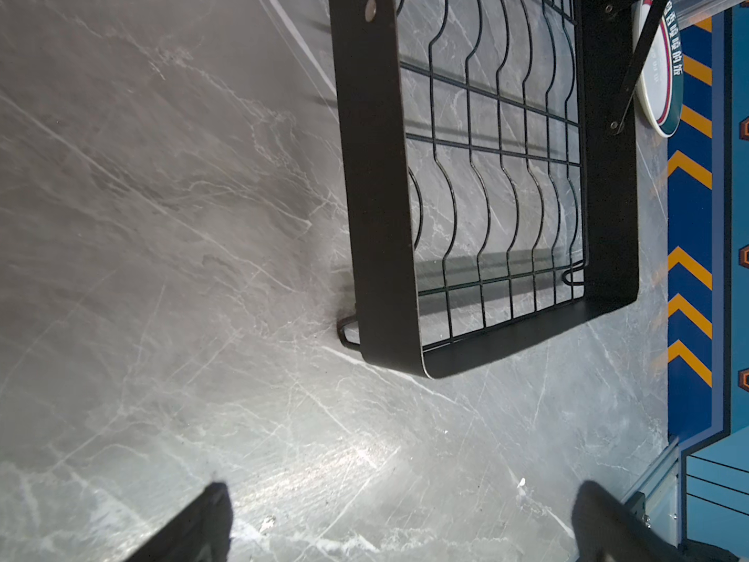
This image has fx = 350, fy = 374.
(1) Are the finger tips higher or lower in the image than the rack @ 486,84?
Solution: Lower.
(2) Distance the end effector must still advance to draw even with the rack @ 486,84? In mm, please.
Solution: 273 mm.
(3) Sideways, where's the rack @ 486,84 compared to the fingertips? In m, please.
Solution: Right 0.066 m.
